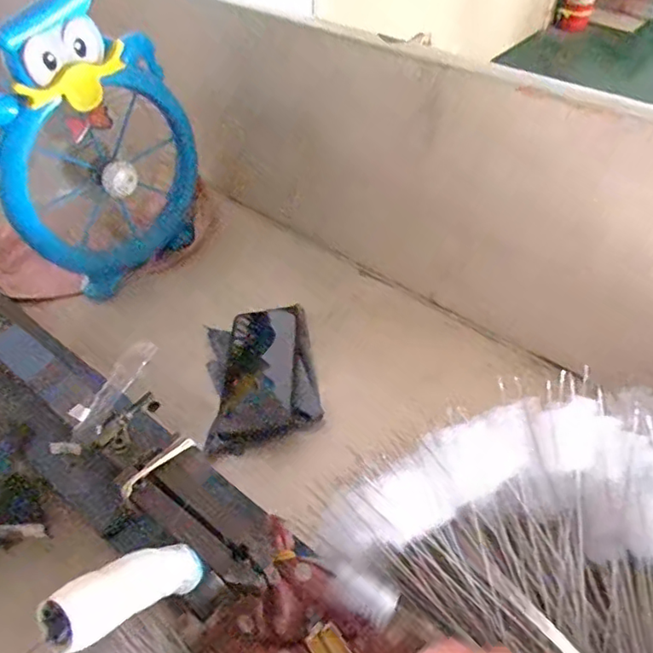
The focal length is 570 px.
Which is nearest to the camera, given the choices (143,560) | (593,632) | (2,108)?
(143,560)

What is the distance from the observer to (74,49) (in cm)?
53.3

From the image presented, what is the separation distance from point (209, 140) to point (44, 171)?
0.20 meters

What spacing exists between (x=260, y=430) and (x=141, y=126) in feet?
1.24

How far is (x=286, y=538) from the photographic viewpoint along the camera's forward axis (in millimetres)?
417

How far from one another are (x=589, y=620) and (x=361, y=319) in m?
0.38

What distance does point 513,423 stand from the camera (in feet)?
1.28

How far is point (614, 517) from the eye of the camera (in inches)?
15.34

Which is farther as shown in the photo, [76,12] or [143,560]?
[76,12]

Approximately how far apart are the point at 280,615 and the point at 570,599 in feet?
0.66

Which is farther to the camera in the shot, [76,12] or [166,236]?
[166,236]

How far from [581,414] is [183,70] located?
0.56m

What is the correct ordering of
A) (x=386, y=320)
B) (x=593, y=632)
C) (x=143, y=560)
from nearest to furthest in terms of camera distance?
(x=143, y=560), (x=593, y=632), (x=386, y=320)

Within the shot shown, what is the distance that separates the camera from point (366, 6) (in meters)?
1.76

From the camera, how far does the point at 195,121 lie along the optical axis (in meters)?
0.70

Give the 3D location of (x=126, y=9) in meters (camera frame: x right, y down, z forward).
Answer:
(-0.197, -0.311, 0.562)

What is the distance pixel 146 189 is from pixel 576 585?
596mm

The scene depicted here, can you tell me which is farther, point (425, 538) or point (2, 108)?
point (2, 108)

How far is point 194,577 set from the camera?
1.000 feet

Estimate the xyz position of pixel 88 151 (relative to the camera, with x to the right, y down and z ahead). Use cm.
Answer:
(-26.2, -19.2, 62.1)

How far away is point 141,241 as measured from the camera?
705mm

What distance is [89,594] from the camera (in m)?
0.24

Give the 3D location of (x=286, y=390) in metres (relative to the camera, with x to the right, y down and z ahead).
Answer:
(-0.041, 0.065, 0.578)
